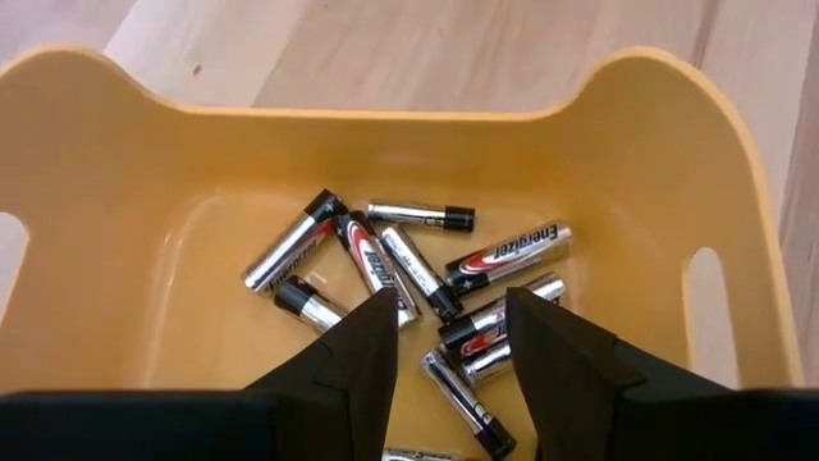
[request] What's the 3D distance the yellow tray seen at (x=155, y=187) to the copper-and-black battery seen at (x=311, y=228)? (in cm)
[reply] 6.8 cm
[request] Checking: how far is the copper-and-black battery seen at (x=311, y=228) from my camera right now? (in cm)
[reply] 16.9 cm
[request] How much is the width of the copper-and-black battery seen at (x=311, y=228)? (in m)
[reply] 0.014 m
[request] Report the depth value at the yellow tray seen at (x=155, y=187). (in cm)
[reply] 17.1 cm
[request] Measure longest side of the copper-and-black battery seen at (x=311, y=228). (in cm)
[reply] 5.1 cm
